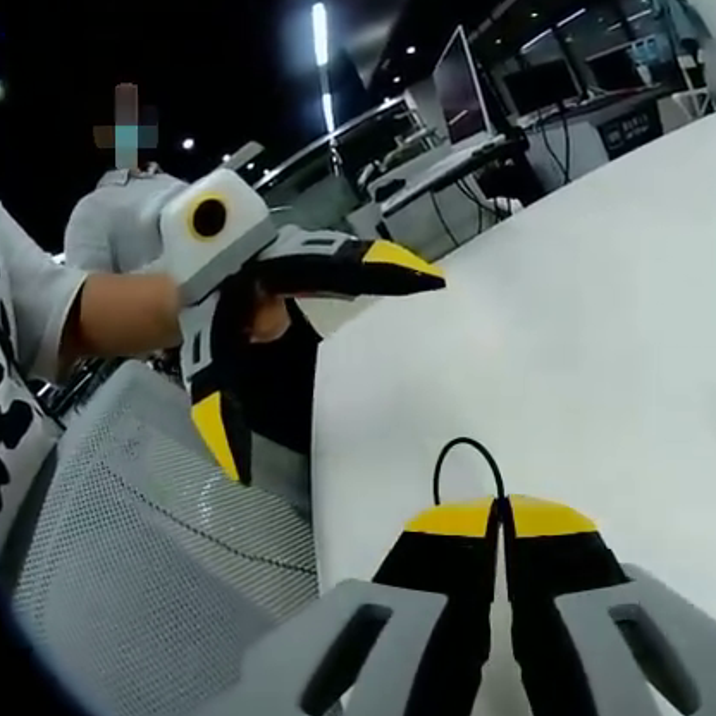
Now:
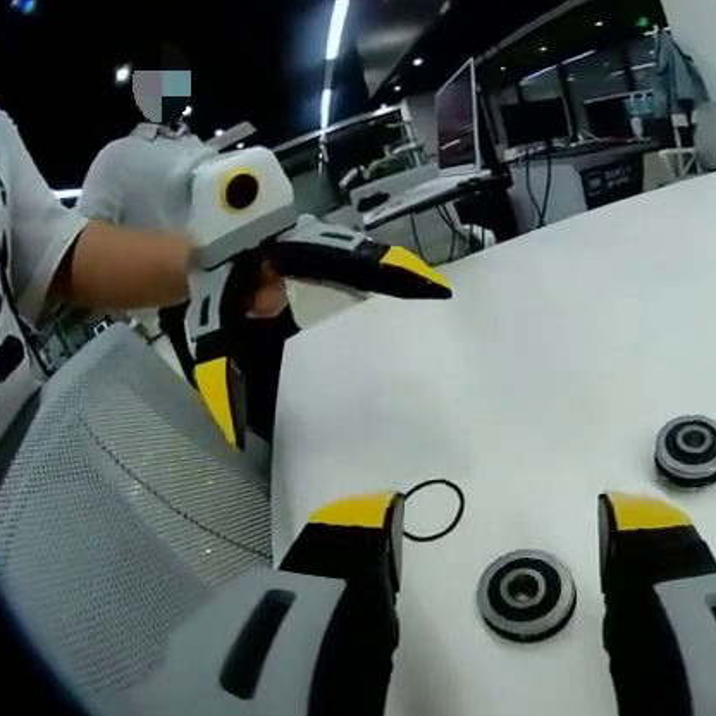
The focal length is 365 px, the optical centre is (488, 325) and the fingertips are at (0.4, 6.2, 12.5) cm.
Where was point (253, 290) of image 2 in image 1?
[251, 313]
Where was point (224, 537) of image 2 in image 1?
[264, 564]
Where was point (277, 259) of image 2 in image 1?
[266, 277]
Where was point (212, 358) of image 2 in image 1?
[206, 396]
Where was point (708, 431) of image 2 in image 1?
out of view
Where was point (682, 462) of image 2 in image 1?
out of view
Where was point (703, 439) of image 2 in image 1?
out of view
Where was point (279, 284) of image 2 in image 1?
[277, 302]
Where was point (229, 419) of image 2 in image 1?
[229, 455]
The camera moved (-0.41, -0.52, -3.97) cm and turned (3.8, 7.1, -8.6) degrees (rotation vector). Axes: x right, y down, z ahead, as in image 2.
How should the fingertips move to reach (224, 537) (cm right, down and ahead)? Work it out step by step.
Same point in image 1: (264, 564)
Lens distortion: significant, but it mostly cancels in the depth
Corrected for the turn = (264, 564) rotated by (-3.8, -7.1, 8.6) degrees = (141, 581)
Parallax in x = 141 - 224 = -83 px
Pixels from centre = 141 - 488 = -347 px
Depth = (focal length * move right - pixels from centre * move ahead) / parallax = (365 * (-0.41) - (-347) * (-3.97)) / (-83) = (-149.65 - 1377.59) / (-83) = -1527.24 / (-83) = 18.4 cm
Right of the camera ≈ -19.7 cm
Down from the camera ≈ 15.9 cm
Offset = (right, down, depth) - fingertips = (-19.7, 15.9, 18.4) - (0.4, 6.2, 12.5) = (-20.1, 9.7, 5.9) cm
Between the fingers? no
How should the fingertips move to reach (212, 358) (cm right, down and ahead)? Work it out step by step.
Same point in image 1: (206, 396)
Lens distortion: too large to triangulate
Estimated depth ≈ 14.7 cm
Right of the camera ≈ -14.1 cm
Down from the camera ≈ 1.7 cm
Offset = (right, down, depth) - fingertips = (-14.1, 1.7, 14.7) - (0.4, 6.2, 12.5) = (-14.5, -4.5, 2.2) cm
Between the fingers? no
